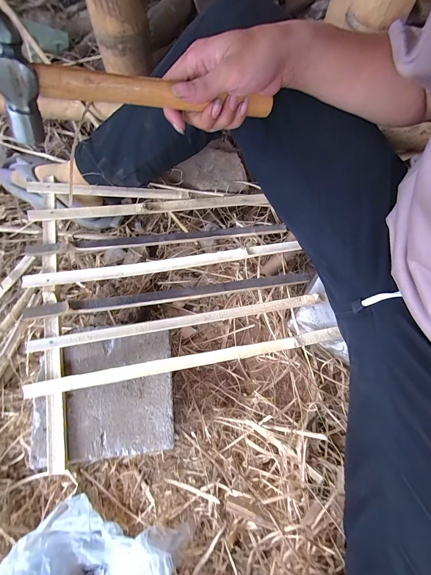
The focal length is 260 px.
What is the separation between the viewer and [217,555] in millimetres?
404

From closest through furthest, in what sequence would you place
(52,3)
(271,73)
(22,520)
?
(271,73), (22,520), (52,3)

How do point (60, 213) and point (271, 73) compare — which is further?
point (60, 213)

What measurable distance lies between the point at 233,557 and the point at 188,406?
22.6cm

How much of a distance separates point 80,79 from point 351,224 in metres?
0.348

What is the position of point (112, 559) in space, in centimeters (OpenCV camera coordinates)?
(-15.3, 40.2, 38.2)

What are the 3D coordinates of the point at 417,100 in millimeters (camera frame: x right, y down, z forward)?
(247, -229, 316)

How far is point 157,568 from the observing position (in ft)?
1.191

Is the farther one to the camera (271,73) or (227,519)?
(227,519)

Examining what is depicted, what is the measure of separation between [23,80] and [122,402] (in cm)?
40.1

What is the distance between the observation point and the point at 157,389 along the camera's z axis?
425mm

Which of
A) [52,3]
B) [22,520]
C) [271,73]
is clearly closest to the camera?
[271,73]

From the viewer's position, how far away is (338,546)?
0.379 metres

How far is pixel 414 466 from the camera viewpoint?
0.290 meters

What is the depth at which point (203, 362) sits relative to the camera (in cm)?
42.7

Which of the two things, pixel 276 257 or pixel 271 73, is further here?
pixel 276 257

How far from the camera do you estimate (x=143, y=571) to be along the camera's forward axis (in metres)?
0.360

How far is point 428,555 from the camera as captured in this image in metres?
0.255

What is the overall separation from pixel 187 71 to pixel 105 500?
602 mm

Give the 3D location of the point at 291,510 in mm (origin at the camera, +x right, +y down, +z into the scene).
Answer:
(111, 328, 384)

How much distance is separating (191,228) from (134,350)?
30.0 cm

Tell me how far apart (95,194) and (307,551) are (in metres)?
0.690

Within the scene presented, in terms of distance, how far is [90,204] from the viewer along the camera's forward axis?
1.794ft
